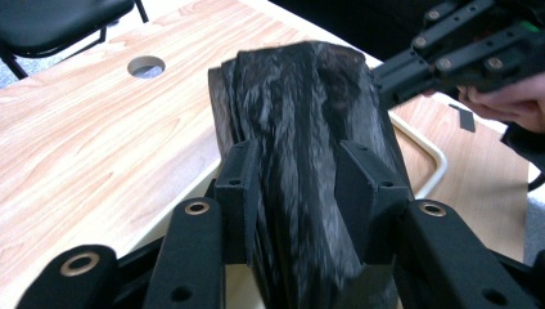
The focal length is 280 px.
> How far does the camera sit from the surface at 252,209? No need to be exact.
Roughly 88mm.
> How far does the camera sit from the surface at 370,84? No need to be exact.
Roughly 170mm.
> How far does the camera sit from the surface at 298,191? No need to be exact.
Roughly 137mm.
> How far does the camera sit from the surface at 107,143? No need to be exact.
Roughly 309mm.
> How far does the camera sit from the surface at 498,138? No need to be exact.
Roughly 407mm.
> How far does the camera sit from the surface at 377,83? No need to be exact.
Roughly 170mm.
